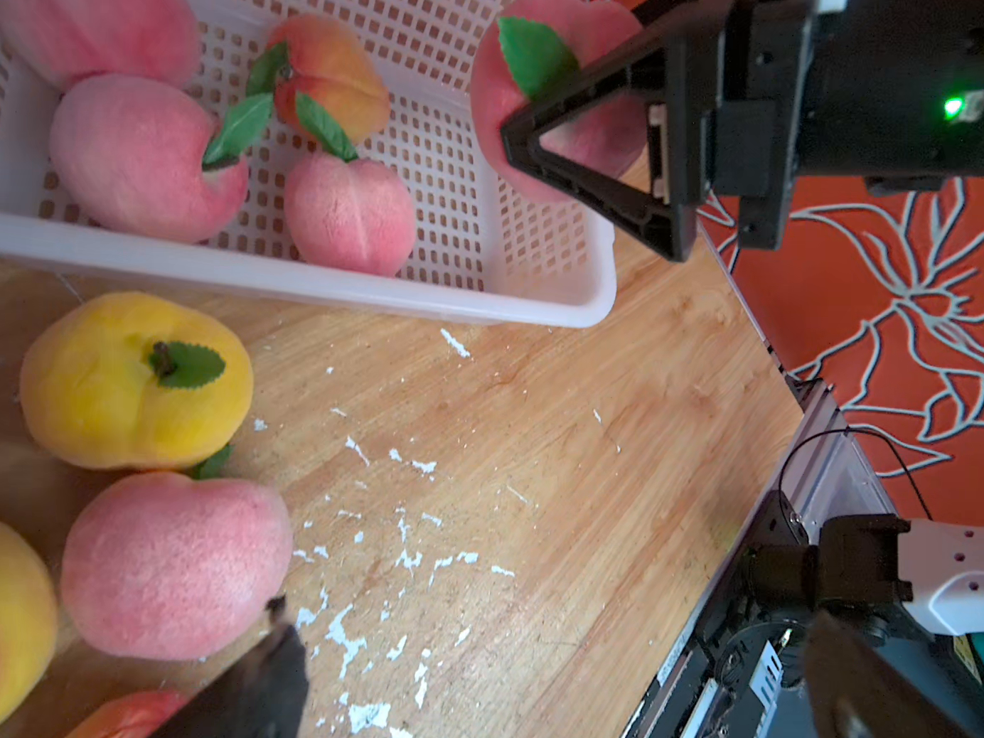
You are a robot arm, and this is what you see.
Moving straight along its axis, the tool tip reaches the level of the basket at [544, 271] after 28.4cm.
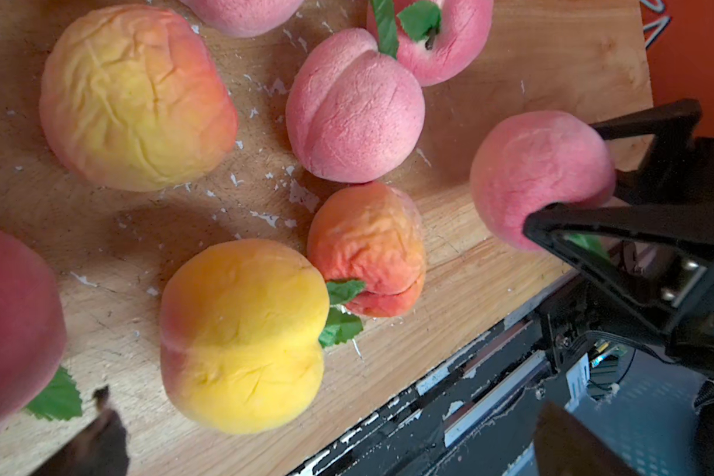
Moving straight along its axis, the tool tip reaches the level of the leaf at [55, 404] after 4.0cm.
